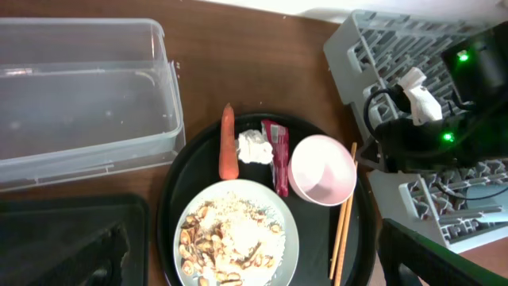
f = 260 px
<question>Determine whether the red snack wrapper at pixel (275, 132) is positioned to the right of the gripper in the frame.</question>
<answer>yes</answer>
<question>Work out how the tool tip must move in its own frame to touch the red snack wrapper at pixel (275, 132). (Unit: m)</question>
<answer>The gripper should go 0.038 meters to the right, 0.115 meters down and 0.357 meters forward.</answer>
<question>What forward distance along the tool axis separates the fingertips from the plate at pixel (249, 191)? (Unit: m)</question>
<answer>That'd be 0.266 meters.</answer>
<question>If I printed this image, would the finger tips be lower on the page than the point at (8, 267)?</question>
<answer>No.</answer>
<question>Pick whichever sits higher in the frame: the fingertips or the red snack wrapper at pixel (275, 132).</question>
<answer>In the frame, the red snack wrapper at pixel (275, 132) appears higher than the fingertips.</answer>
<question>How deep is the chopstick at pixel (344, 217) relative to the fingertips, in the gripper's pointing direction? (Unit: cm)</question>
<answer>Around 27.1 centimeters forward.</answer>
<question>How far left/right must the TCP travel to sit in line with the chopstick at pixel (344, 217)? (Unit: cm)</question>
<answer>Probably 15.5 centimeters to the right.</answer>
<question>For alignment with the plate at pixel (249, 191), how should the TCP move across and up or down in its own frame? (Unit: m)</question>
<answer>In the gripper's own frame, pointing the fingers straight at the plate at pixel (249, 191) calls for a shift of 0.008 meters to the left and 0.177 meters down.</answer>
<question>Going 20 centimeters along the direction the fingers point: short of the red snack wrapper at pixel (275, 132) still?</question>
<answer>yes</answer>
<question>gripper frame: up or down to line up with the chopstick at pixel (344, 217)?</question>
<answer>To aim directly at the chopstick at pixel (344, 217), the end effector must shift, in its own frame, down.</answer>
